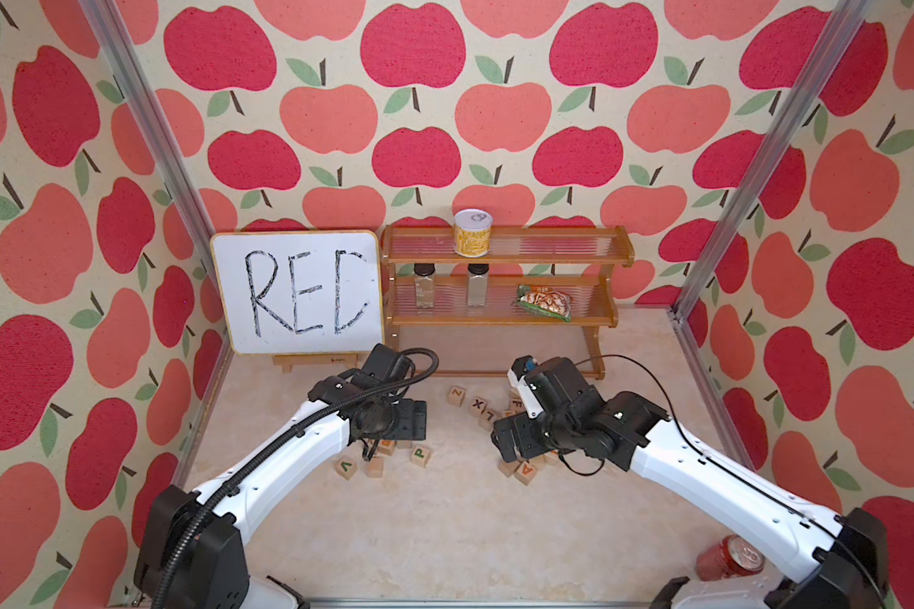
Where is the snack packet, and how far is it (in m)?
(557, 302), 0.954 m
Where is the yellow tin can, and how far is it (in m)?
(473, 230), 0.880 m
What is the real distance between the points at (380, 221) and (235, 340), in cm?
42.6
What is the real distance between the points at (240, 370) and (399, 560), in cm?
57.6
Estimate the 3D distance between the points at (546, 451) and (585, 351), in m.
0.521
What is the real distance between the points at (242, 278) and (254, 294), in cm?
4.2
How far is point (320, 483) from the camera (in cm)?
92.2
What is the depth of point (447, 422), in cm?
101.3
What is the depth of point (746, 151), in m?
0.940
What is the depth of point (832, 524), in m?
0.426
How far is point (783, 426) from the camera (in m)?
0.908
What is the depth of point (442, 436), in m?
0.994
